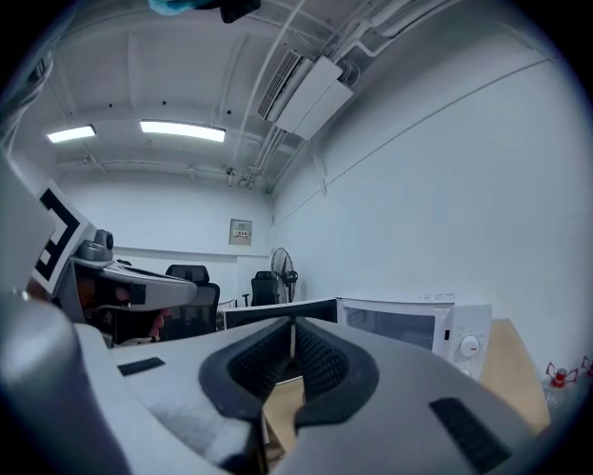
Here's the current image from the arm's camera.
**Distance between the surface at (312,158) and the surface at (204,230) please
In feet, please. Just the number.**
7.3

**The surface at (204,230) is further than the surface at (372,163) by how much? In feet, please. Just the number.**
4.2

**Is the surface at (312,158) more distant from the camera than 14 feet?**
Nope

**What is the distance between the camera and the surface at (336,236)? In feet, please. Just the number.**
4.8

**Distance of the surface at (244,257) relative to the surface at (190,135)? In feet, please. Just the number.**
7.1

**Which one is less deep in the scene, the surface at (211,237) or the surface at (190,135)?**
surface at (190,135)

